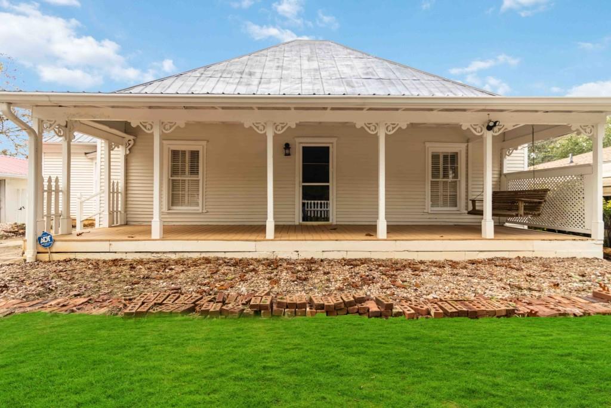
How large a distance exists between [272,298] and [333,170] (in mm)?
5437

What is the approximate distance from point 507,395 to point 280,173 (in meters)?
7.21

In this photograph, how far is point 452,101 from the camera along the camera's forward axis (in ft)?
18.8

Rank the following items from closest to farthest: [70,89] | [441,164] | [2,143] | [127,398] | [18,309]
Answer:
[127,398] → [18,309] → [70,89] → [441,164] → [2,143]

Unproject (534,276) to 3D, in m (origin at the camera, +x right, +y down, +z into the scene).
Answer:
(3.34, 1.06, 4.85)

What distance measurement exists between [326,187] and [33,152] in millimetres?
6088

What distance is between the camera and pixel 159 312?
3314 millimetres

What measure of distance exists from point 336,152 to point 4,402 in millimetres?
7625

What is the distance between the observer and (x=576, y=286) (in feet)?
14.5

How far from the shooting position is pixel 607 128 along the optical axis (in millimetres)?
26969

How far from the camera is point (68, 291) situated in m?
4.19

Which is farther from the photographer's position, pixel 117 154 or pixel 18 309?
pixel 117 154

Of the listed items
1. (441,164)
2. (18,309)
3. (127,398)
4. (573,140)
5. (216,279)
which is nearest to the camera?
(127,398)

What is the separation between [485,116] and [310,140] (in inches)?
158

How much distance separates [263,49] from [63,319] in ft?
26.0

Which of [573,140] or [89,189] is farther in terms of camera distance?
[573,140]

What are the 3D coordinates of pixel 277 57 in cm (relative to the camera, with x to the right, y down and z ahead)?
(-71, -373, 845)

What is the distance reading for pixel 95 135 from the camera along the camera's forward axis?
742 cm

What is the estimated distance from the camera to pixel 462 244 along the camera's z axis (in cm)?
614

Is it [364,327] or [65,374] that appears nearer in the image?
[65,374]

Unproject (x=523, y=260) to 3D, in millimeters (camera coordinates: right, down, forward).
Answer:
(3848, 1000, 5863)

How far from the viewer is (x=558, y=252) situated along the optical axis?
6207 millimetres

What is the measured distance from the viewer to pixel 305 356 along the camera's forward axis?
2428 millimetres
